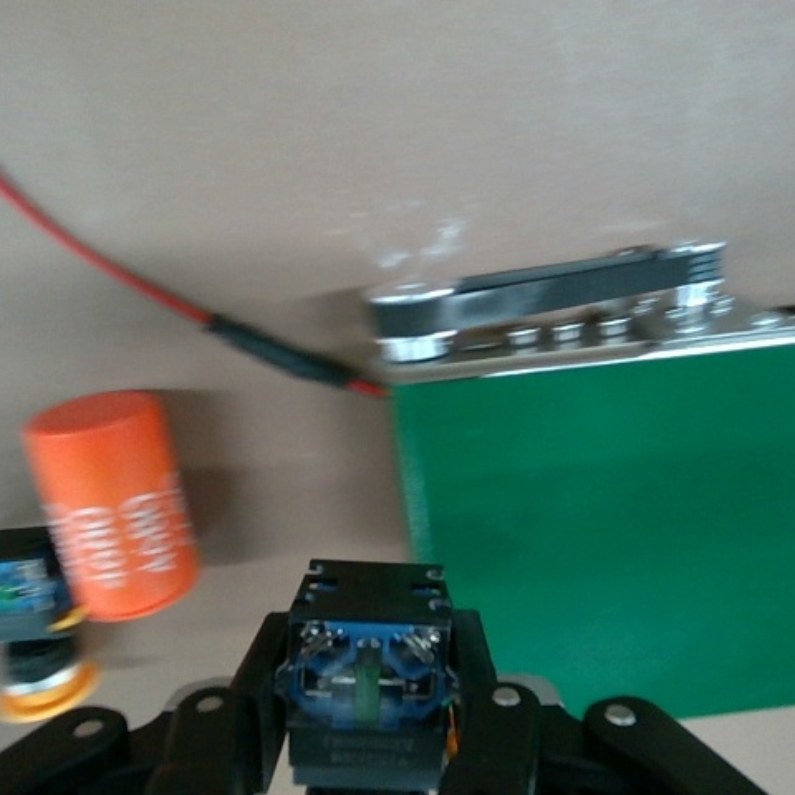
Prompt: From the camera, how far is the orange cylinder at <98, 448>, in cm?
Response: The depth is 23.0 cm.

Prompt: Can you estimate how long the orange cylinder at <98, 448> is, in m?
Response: around 0.090 m

